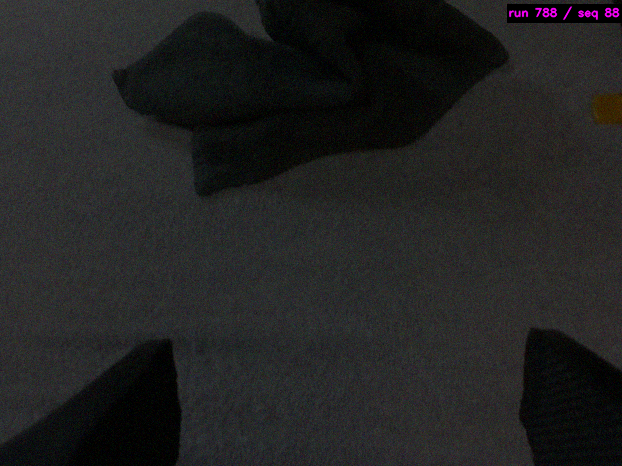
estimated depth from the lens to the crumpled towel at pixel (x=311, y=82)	39.1 cm.
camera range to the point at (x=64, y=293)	39.1 cm.
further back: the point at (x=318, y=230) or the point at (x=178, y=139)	The point at (x=178, y=139).
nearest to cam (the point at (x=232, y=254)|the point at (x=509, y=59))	The point at (x=232, y=254).
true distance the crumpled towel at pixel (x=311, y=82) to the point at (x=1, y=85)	34.3 cm.
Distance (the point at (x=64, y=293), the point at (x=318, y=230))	17.2 cm.
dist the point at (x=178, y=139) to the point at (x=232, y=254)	13.1 cm.
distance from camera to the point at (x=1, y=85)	56.2 cm.
